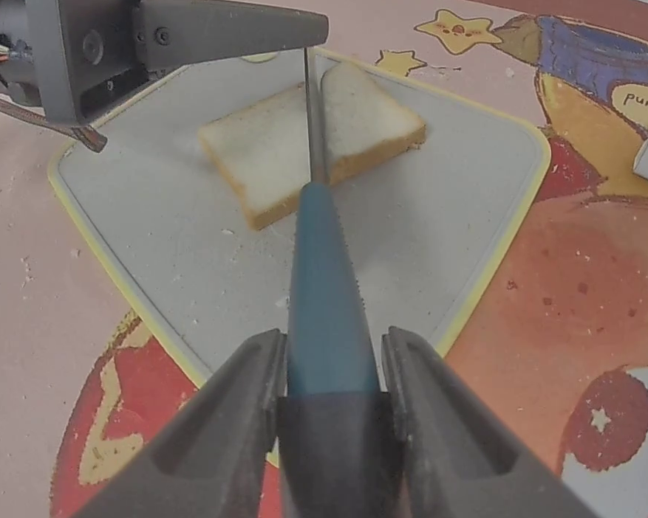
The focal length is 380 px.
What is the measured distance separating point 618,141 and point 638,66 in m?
0.094

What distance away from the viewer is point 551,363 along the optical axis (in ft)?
0.432

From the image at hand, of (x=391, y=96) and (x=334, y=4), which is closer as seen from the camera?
(x=391, y=96)

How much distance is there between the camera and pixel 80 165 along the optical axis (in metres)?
0.218

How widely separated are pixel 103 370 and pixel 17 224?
0.410ft

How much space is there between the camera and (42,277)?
7.16 inches

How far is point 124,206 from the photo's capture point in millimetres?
196

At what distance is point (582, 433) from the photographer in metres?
0.118

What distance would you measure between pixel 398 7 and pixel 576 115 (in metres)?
0.181

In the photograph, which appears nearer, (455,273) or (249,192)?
(455,273)

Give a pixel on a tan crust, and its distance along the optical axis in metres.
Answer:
(280, 150), 0.182 metres

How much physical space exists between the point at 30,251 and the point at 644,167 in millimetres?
330

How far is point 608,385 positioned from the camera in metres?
0.123

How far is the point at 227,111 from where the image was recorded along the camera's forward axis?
0.734ft

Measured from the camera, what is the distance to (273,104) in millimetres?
201

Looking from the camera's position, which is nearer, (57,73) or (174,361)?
(57,73)

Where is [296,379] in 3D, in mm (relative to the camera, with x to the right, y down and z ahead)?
(-6, 27, 87)

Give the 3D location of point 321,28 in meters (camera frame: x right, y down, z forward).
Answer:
(-0.001, -0.085, 0.125)
